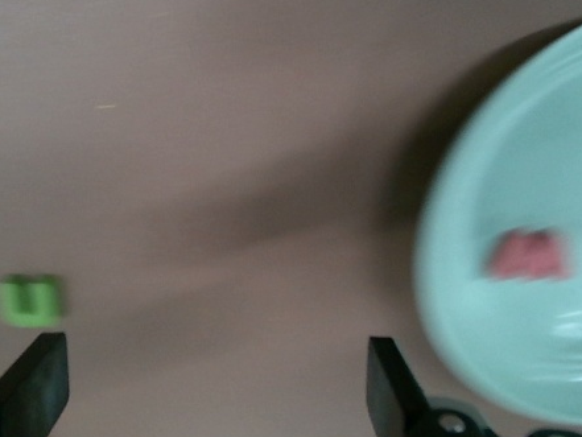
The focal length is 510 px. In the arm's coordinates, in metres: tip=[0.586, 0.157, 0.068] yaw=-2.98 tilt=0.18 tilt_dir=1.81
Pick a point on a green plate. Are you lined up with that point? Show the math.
Green plate: at (463, 279)
Spot straight below the gripper: (227, 246)
Gap right in the image ≈ 0.108 m
Gap up in the image ≈ -0.016 m
Image right, in the arm's axes = (cos(yaw), sin(yaw)) = (cos(-2.98), sin(-2.98)) = (-0.987, -0.161)
Image up, in the arm's axes = (-sin(yaw), cos(yaw)) = (0.161, -0.987)
Move = gap right × image right + gap up × image up = 0.108 × (-0.987, -0.161) + (-0.016) × (0.161, -0.987) = (-0.109, -0.002) m
Goal = tip + move = (0.586, 0.157) + (-0.109, -0.002) = (0.477, 0.155) m
Length of the move = √((-0.109)² + (-0.002)²) = 0.109 m
Lined up (within 0.02 m)? 0.109 ≥ 0.02, so no
